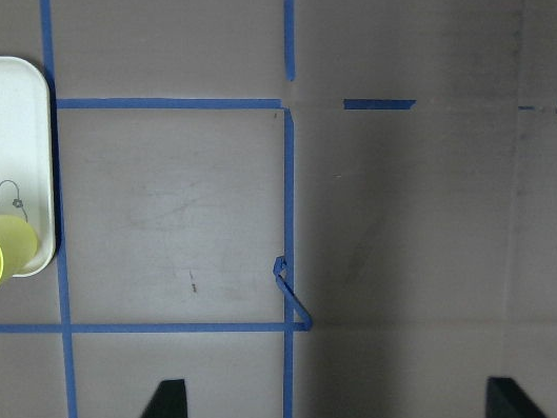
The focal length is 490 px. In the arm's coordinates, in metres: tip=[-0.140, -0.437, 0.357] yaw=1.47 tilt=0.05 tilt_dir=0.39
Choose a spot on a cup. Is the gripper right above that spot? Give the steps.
Cup: pixel (0, 243)
Going straight down, the gripper lands at: (305, 211)
Offset right in the picture ≈ -0.271 m
Offset up in the picture ≈ -0.012 m
Picture right, in the arm's axes = (cos(yaw), sin(yaw)) = (cos(1.47), sin(1.47)) = (0.101, 0.995)
Picture up, in the arm's axes = (-sin(yaw), cos(yaw)) = (-0.995, 0.101)
Move = offset right × picture right + offset up × picture up = -0.271 × (0.101, 0.995) + (-0.012) × (-0.995, 0.101) = (-0.015, -0.271) m
New position = tip + move = (-0.140, -0.437) + (-0.015, -0.271) = (-0.155, -0.708) m
Distance to move = √((-0.015)² + (-0.271)²) = 0.271 m
Lined up (within 0.02 m)? 0.271 ≥ 0.02, so no
